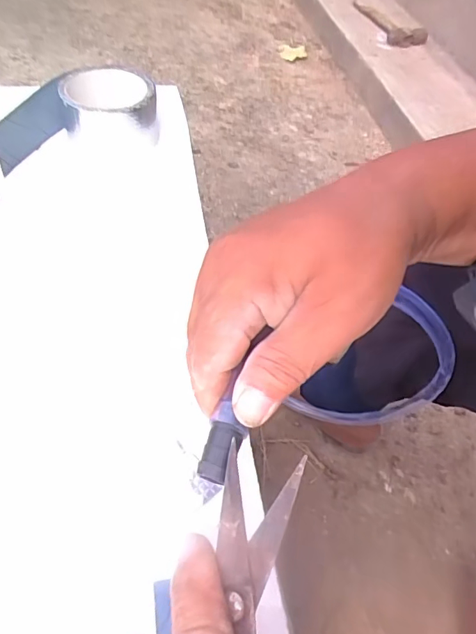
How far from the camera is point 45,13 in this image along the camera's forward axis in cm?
148.7

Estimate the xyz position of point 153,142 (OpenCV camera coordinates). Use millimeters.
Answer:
(-91, -188, 510)

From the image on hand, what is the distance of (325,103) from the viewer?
4.279 ft

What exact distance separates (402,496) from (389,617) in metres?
0.160

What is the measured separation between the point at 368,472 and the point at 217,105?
0.997 meters

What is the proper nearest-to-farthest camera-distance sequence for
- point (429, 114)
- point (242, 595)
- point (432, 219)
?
point (242, 595) → point (432, 219) → point (429, 114)

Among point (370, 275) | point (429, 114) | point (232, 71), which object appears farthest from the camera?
point (232, 71)

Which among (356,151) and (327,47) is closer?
(356,151)

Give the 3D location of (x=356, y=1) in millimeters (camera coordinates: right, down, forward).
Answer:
(386, -1028, 1576)

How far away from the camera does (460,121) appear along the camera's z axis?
1.220 meters

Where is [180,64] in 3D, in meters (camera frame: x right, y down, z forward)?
(-0.170, -0.744, 1.408)

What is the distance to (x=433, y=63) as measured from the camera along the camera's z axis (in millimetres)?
1345

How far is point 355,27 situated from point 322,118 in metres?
0.530

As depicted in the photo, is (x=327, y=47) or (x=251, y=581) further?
(x=327, y=47)

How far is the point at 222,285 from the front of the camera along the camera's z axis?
7.75 inches

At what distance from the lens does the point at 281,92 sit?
131.7cm

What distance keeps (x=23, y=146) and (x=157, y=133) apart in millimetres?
138

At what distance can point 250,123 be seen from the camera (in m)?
1.221

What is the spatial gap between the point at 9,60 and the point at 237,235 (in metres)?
1.455

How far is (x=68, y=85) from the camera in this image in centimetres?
46.6

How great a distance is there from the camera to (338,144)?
3.950 feet

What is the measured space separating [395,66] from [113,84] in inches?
42.84

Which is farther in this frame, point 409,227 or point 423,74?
point 423,74
